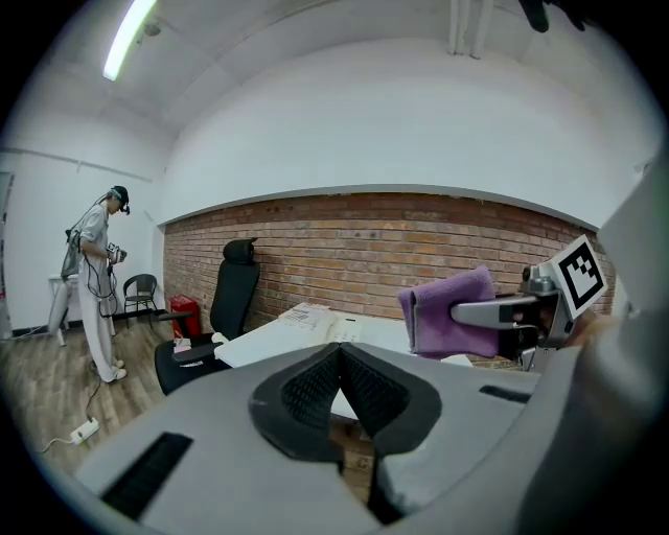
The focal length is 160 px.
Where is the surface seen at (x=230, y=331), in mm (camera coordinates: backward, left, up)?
(-812, 635, -397)

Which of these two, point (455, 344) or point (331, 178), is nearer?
point (455, 344)

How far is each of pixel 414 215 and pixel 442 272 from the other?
13.16 inches

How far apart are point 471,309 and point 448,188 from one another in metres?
0.730

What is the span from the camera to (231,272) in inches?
37.46

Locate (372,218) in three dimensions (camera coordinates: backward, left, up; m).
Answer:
(-0.842, -0.204, 0.262)

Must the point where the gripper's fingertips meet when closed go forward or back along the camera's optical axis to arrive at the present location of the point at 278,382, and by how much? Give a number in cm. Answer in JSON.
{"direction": "back", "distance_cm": 5.5}

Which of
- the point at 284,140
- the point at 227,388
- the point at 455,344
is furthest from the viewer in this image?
the point at 284,140

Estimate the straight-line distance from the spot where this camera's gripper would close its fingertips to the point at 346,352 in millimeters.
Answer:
13

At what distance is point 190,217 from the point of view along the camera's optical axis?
4.725ft

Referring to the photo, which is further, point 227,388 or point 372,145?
point 372,145

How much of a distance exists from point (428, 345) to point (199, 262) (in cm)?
196.3

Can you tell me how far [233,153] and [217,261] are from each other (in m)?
0.959

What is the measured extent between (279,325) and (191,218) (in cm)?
182.5

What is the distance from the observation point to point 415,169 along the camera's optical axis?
633 millimetres

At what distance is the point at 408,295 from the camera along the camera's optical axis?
18.9 cm

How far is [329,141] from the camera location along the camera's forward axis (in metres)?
0.756

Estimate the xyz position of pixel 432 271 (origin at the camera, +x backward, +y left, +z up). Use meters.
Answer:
(-0.752, -0.504, -0.026)

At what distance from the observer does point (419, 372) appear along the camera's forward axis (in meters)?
0.060

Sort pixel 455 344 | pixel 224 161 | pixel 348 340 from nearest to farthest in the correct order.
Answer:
pixel 455 344 → pixel 348 340 → pixel 224 161

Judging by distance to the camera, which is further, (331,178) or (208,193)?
(208,193)

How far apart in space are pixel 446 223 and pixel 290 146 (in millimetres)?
1027

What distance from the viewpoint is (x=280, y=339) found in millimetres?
540

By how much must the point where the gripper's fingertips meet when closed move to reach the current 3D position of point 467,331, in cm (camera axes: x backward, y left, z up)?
(-5.0, -16.2, -3.1)

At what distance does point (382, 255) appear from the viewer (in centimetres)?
83.0

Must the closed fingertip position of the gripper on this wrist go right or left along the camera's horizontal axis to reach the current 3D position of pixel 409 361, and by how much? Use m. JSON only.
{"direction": "right", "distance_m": 0.031}

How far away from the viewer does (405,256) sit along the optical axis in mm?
794
